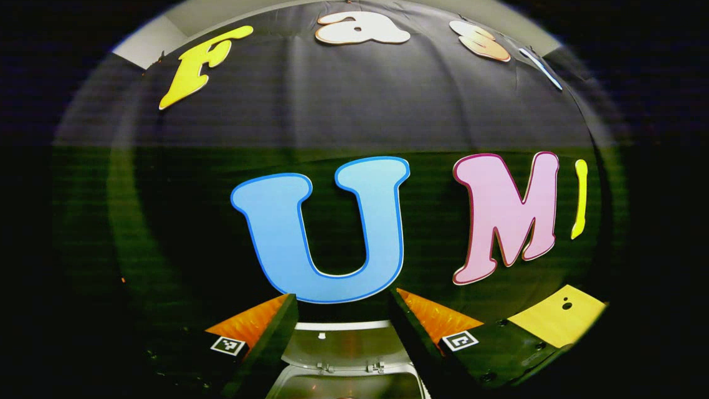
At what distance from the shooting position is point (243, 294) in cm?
33.8

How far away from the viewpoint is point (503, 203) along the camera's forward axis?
1.067ft

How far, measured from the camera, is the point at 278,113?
12.53 inches

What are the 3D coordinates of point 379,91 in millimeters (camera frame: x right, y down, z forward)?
(51, -233, 325)

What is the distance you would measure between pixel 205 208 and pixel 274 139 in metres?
0.207

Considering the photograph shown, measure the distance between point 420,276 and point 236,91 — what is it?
0.577m

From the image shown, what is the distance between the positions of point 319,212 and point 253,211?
0.399 feet

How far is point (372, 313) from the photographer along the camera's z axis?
1.186 ft

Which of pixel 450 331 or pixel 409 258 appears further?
pixel 409 258

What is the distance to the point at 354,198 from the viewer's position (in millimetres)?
333

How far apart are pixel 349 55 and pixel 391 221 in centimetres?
39.8

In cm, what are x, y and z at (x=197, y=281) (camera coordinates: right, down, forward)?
(-36.7, 21.8, 32.1)

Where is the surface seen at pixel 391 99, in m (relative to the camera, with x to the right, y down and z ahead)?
(0.072, -0.213, 0.327)

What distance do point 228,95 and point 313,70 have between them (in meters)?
0.191

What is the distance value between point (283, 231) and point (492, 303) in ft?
1.865

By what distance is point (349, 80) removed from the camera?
1.058 ft

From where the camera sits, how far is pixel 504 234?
1.090 ft

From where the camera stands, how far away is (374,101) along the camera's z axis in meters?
0.326

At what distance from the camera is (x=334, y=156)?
327mm

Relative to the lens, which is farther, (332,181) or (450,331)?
(332,181)

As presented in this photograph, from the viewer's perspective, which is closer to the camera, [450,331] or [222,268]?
[450,331]
